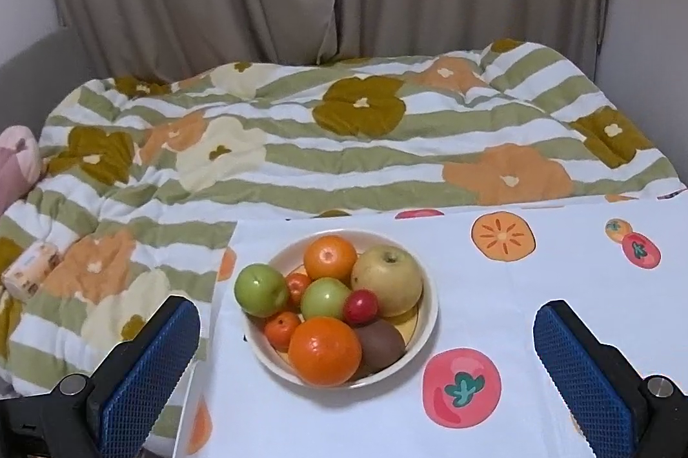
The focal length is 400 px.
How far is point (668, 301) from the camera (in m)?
0.361
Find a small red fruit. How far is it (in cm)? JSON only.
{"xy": [361, 307], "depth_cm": 34.5}
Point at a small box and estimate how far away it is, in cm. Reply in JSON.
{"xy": [30, 270], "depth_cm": 60.5}
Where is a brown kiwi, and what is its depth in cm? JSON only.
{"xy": [380, 346], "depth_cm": 33.2}
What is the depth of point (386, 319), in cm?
39.4
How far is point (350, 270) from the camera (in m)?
0.412
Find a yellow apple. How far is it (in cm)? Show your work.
Position in the image: (386, 280)
Endpoints: (361, 253), (416, 306)
Size in the image = √((416 − 361)² + (306 − 253)²) = 76 px
Physical size ≈ 7.5 cm
Depth = focal length × physical size / size in the image = 400 × 7.5 / 76 = 39.5 cm
